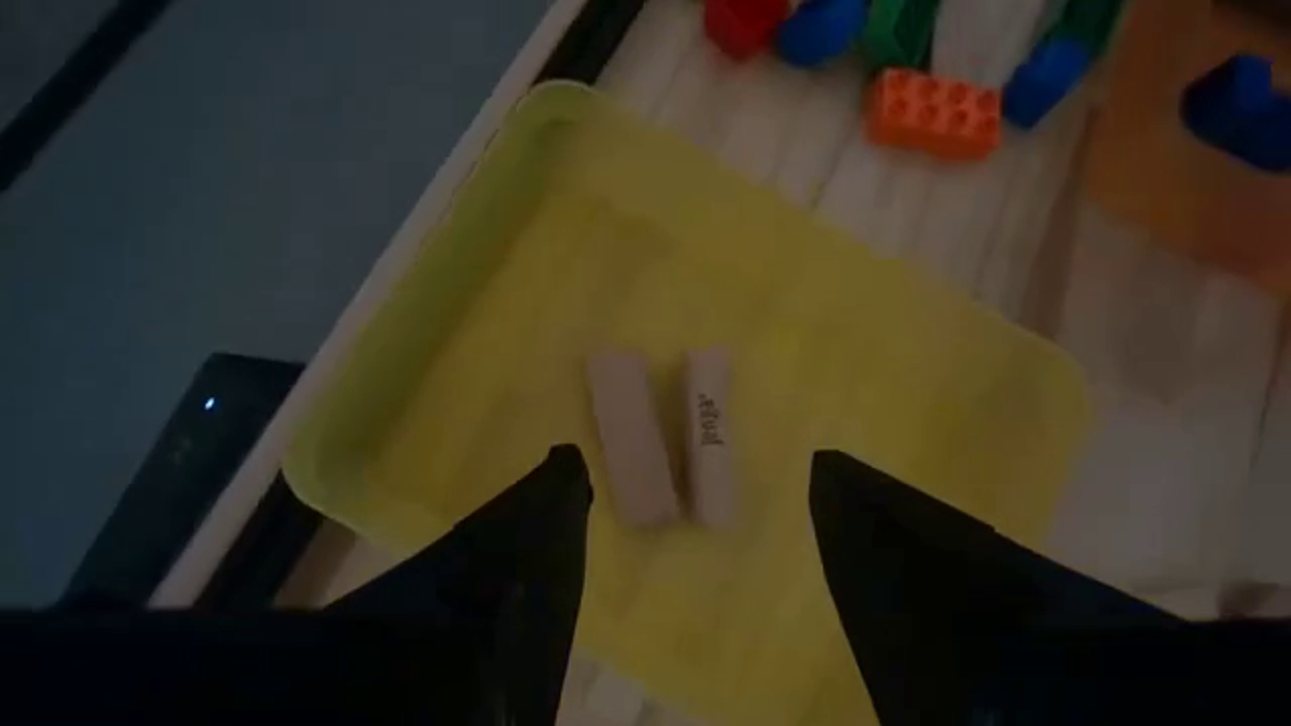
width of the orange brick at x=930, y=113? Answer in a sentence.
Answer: The width of the orange brick at x=930, y=113 is 3.7 centimeters.
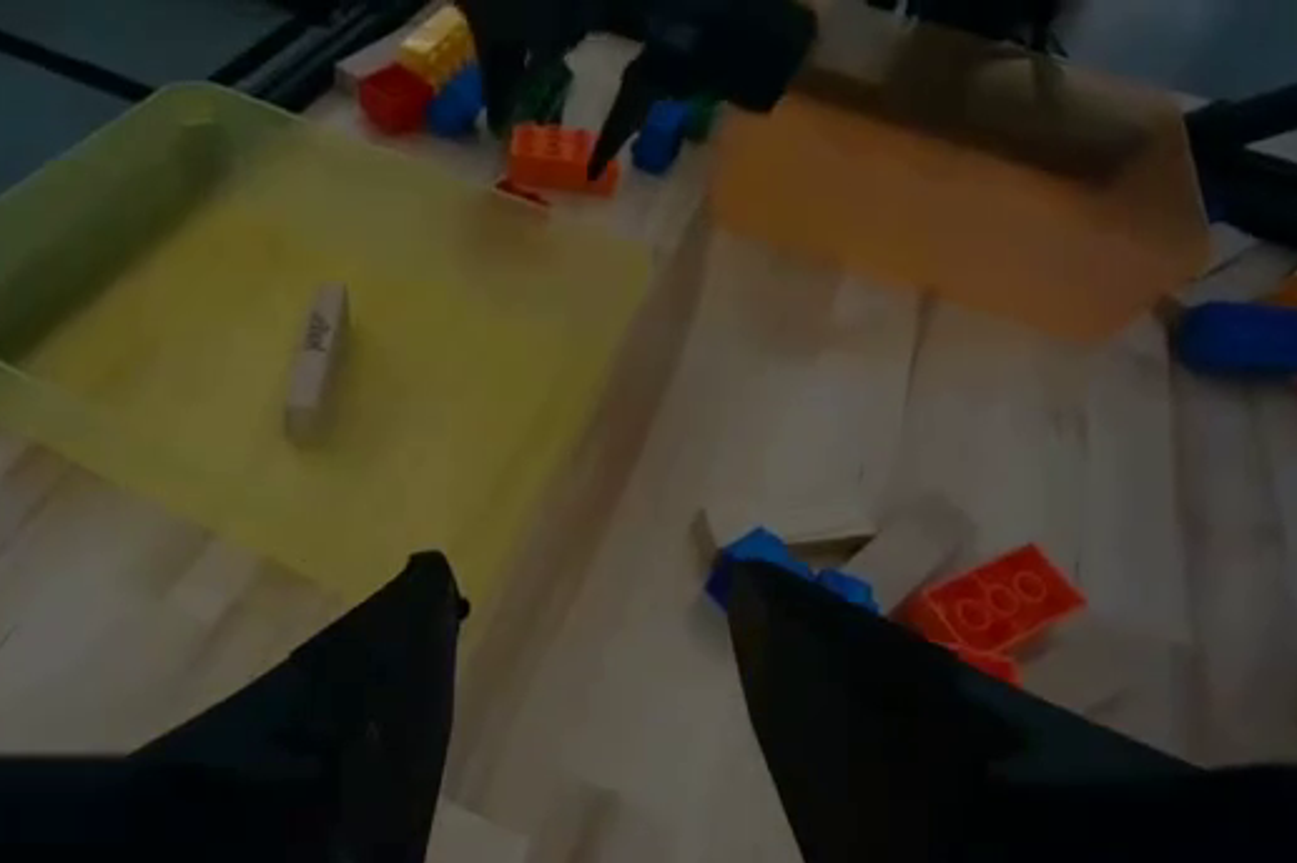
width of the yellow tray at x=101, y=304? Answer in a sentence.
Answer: The width of the yellow tray at x=101, y=304 is 25.7 centimeters.
